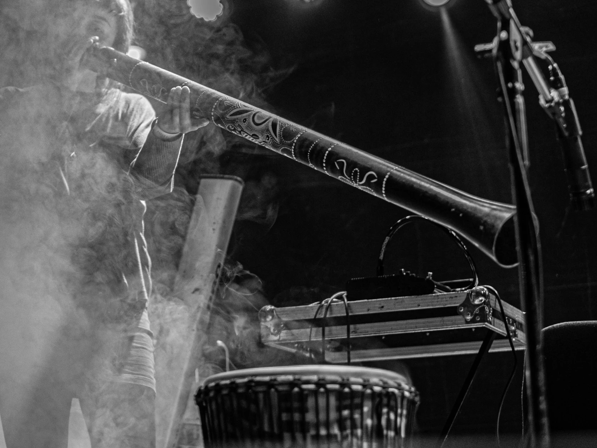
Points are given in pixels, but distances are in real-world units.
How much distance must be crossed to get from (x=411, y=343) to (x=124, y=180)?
44.3 inches

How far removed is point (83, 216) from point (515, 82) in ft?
4.42

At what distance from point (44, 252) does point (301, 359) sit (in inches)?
71.6

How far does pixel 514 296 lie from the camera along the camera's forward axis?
14.6 feet

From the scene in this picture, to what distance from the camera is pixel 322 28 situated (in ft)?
17.3

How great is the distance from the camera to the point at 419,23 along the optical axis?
16.5 feet

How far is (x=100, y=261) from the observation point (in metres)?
1.95

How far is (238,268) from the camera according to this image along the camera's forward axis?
5.08 metres

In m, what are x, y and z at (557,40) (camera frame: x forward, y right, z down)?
(4.74, 1.72, -1.22)

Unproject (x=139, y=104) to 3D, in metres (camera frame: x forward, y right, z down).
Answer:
(2.14, -0.47, -0.35)

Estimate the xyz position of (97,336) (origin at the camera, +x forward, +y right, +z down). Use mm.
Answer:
(1896, -525, 295)

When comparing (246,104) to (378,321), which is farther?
(378,321)

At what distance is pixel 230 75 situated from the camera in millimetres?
4985

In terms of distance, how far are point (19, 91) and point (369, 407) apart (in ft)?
4.95

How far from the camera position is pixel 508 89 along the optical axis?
45.0 inches

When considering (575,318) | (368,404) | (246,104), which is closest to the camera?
(368,404)

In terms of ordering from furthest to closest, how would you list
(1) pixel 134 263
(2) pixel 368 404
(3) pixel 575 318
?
1. (3) pixel 575 318
2. (1) pixel 134 263
3. (2) pixel 368 404

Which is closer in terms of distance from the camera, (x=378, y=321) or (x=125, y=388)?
(x=125, y=388)

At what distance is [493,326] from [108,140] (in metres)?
1.26

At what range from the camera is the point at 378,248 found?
4.88 metres

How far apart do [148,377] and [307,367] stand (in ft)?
2.80

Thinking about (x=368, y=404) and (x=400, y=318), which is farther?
(x=400, y=318)

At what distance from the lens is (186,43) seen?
4590mm
